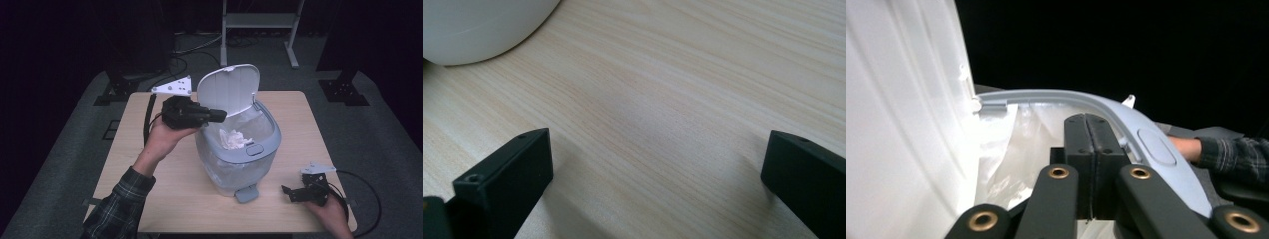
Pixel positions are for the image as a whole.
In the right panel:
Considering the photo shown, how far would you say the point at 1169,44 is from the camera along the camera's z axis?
1139 millimetres

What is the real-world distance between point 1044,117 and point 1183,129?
1.397 m

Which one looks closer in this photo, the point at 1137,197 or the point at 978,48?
the point at 1137,197

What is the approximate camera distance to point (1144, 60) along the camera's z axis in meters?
1.205

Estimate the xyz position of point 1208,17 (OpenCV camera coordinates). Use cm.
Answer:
(67.6, -45.6, 104.6)

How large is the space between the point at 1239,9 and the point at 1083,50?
0.704 metres

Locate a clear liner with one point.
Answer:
(1011,151)

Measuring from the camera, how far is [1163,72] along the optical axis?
122.1 cm

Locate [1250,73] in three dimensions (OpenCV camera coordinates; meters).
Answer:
(0.955, -0.229, 1.147)

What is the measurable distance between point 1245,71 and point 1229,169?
101.5cm

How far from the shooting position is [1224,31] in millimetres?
1065

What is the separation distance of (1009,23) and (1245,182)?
1.180m

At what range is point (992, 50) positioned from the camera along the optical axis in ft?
4.437

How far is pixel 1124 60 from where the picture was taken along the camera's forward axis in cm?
122.5

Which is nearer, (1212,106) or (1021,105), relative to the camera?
(1021,105)

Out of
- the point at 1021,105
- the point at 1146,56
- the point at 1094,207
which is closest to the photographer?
the point at 1094,207

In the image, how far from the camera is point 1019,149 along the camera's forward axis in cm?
25.3

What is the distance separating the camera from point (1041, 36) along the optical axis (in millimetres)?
1238
